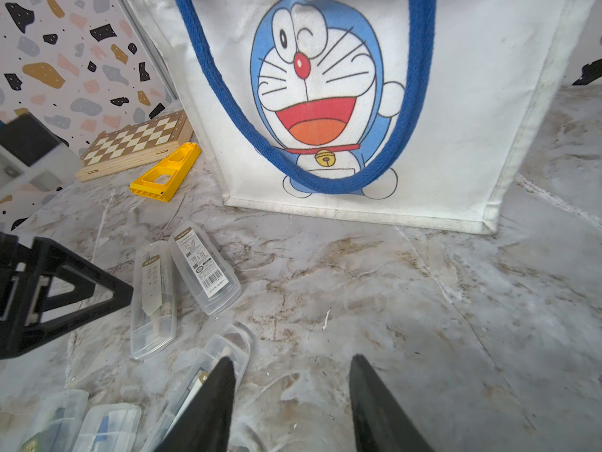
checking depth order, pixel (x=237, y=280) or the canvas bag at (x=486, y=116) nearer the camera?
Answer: the canvas bag at (x=486, y=116)
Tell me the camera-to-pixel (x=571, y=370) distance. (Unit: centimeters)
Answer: 17.3 cm
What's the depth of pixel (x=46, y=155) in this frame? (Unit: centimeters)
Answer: 17.9 cm
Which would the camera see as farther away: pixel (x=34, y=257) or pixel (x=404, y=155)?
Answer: pixel (x=404, y=155)
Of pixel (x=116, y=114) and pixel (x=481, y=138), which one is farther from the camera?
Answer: pixel (x=116, y=114)
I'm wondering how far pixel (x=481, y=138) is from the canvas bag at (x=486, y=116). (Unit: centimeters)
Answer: 1.6 cm
